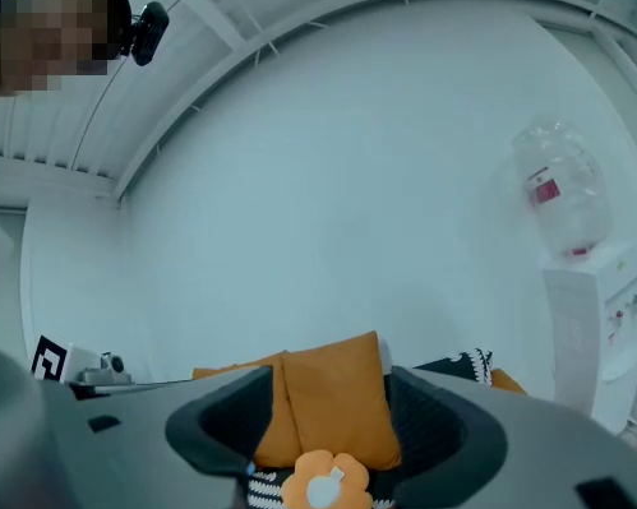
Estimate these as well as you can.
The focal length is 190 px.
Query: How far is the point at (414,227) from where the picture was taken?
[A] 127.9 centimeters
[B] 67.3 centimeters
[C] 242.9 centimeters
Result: [B]
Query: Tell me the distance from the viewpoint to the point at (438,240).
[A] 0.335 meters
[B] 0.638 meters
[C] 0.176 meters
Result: [B]
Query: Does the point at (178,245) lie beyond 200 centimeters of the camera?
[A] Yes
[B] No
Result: [B]
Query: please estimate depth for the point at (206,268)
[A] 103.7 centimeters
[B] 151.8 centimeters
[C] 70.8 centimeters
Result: [A]
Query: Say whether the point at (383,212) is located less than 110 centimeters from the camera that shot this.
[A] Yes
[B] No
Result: [A]
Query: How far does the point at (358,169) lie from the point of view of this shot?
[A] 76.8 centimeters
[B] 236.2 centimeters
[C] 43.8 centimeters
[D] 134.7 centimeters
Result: [A]
